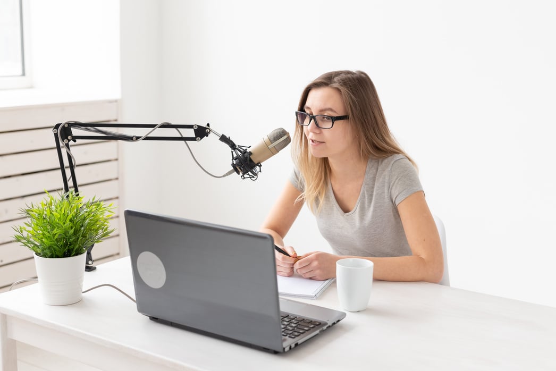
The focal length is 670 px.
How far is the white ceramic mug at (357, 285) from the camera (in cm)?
153.8
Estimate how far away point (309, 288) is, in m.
1.70
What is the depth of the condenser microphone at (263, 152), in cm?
163.2
